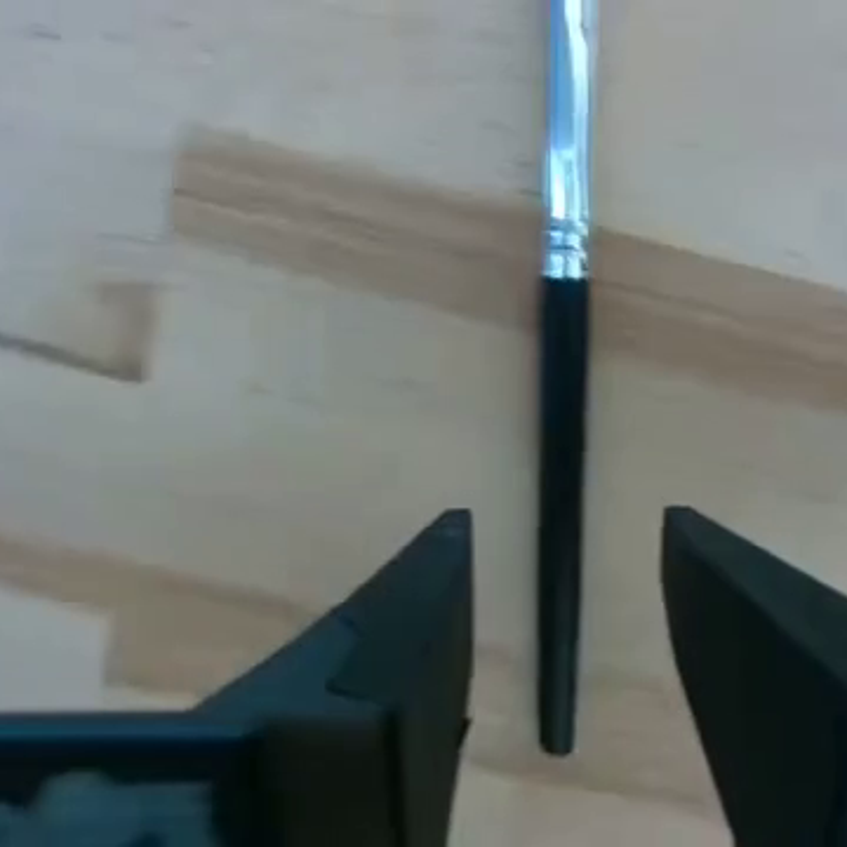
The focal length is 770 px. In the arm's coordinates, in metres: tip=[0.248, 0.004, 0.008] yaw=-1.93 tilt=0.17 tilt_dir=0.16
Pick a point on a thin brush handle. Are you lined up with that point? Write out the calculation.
Thin brush handle: at (568, 295)
Going straight down, the gripper lands at: (582, 505)
Error right in the image: about -0.003 m
Error up in the image: about 0.034 m
Image right, in the arm's axes = (cos(yaw), sin(yaw)) = (cos(-1.93), sin(-1.93)) = (-0.352, -0.936)
Image up, in the arm's axes = (-sin(yaw), cos(yaw)) = (0.936, -0.352)
Move = error right * image right + error up * image up = -0.003 * (-0.352, -0.936) + 0.034 * (0.936, -0.352) = (0.033, -0.009) m
Goal = tip + move = (0.248, 0.004) + (0.033, -0.009) = (0.281, -0.005) m
Distance to move = sqrt(0.033^2 + (-0.009)^2) = 0.034 m
Lined up (within 0.02 m)? 0.034 >= 0.02, so no
